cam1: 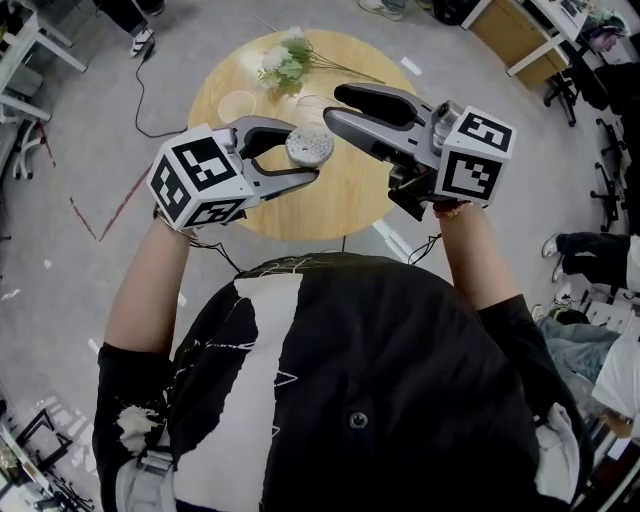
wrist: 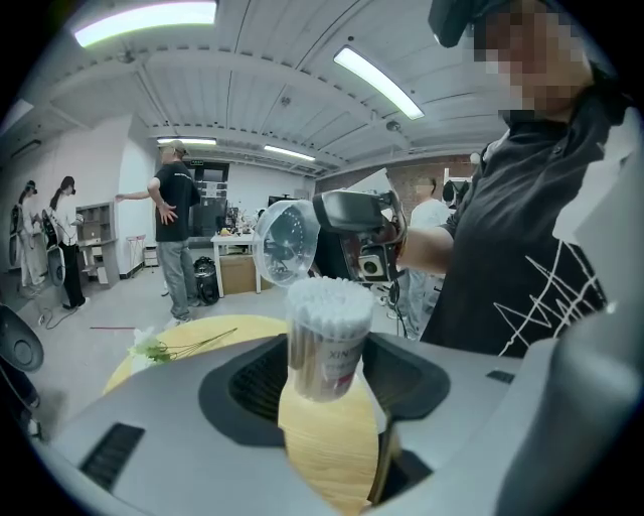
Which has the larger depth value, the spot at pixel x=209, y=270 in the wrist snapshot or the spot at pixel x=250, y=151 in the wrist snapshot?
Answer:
The spot at pixel x=250, y=151 in the wrist snapshot
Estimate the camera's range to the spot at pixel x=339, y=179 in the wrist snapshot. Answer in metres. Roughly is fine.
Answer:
4.3 meters
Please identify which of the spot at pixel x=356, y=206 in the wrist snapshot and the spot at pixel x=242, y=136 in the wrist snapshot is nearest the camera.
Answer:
The spot at pixel x=356, y=206 in the wrist snapshot
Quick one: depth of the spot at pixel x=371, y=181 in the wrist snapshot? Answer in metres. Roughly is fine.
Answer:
0.2 meters
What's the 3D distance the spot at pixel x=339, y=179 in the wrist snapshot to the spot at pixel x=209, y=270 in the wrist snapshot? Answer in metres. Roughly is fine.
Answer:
4.1 meters
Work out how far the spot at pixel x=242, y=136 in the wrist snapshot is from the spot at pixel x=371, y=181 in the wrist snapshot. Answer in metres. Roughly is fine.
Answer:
3.9 meters
